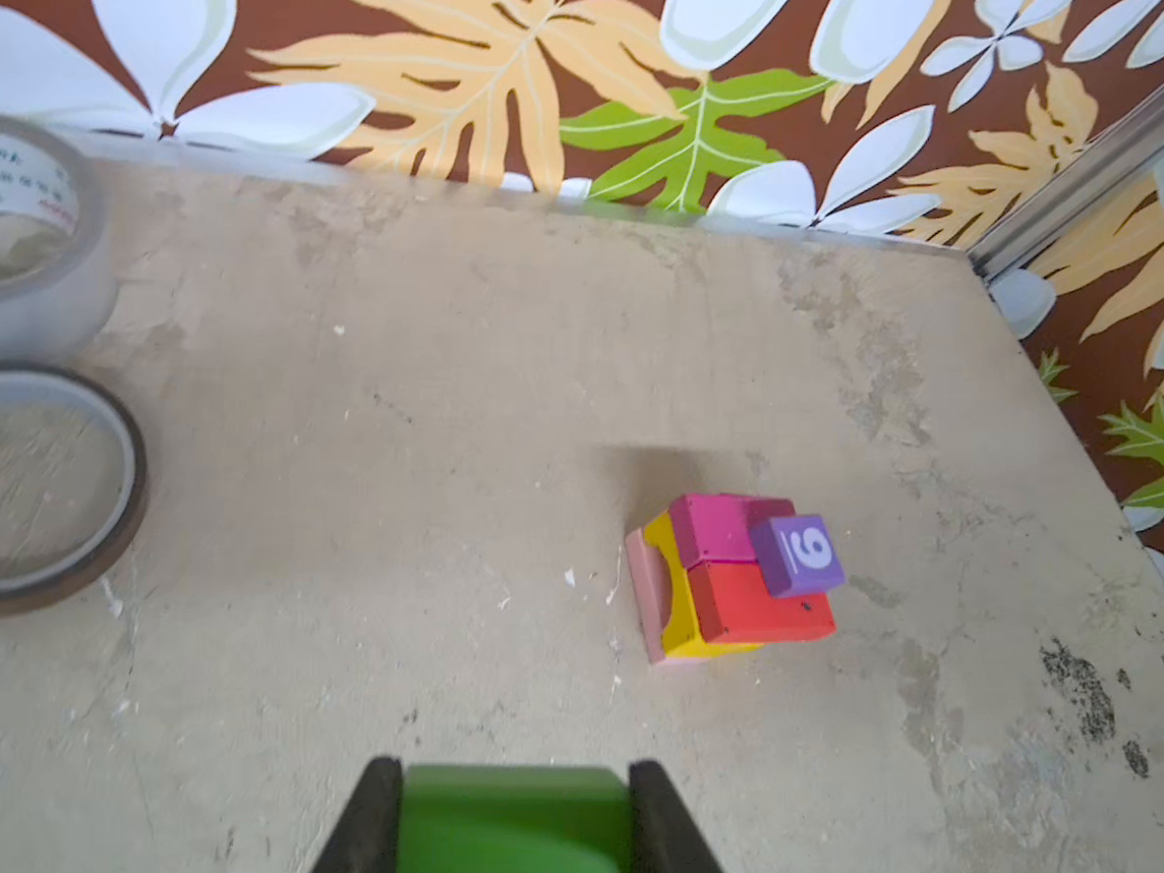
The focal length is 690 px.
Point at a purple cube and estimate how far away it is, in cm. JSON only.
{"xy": [798, 561], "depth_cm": 28.8}
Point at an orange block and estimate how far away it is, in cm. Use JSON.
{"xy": [744, 616], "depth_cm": 28.3}
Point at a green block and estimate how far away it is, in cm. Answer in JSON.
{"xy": [513, 866], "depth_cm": 8.3}
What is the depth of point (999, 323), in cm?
59.7
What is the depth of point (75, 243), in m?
0.272
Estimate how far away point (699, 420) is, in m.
0.413
